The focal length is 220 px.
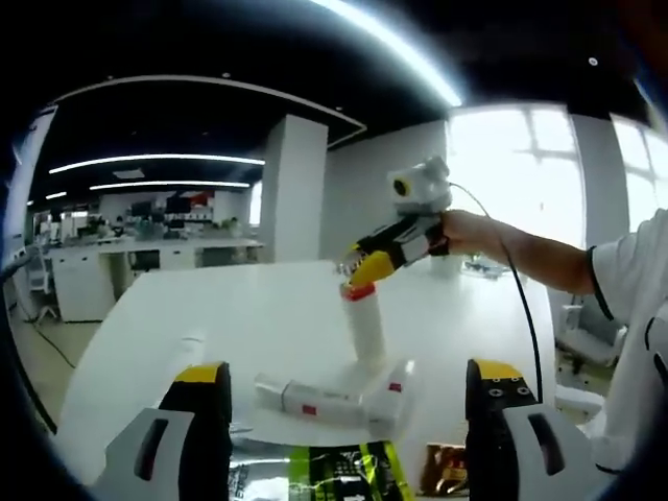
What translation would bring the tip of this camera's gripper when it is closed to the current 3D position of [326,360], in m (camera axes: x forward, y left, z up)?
(0.172, 0.023, -0.089)

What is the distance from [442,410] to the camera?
18.8 centimetres

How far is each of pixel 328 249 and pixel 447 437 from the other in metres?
3.83

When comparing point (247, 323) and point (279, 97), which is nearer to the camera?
point (247, 323)

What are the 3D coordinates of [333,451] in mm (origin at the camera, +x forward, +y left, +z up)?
(141, 9, -164)

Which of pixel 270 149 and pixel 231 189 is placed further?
pixel 231 189

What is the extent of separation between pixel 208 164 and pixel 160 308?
5.02m

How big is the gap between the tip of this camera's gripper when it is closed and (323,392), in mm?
113

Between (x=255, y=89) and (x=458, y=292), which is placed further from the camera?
(x=255, y=89)

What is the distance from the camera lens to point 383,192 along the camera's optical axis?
3.01 meters

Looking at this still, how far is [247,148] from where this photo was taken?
360.1 cm

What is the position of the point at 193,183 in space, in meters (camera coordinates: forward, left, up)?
(4.036, 3.491, 1.868)

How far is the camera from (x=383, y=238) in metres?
0.29

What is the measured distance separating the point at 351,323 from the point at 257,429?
17.6 centimetres

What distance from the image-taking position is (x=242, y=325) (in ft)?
1.24

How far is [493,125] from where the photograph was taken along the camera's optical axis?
1792 millimetres

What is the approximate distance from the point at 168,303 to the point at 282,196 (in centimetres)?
250.9

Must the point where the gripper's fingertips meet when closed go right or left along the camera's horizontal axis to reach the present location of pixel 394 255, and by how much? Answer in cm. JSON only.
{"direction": "right", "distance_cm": 5.8}

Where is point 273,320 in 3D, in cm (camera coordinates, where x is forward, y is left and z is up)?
(41.6, 13.9, -11.5)

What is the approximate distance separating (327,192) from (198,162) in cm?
304.6

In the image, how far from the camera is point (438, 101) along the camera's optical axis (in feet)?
6.81

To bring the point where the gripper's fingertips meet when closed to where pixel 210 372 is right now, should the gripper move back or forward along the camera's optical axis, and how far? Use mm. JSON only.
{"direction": "back", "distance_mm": 40}

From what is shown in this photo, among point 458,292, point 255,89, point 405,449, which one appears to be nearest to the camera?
point 405,449

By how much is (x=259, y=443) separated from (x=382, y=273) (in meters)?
0.21

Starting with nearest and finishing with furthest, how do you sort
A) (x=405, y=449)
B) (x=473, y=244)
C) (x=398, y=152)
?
(x=405, y=449) → (x=473, y=244) → (x=398, y=152)

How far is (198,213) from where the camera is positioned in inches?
160.92

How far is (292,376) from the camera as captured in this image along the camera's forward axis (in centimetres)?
25.1
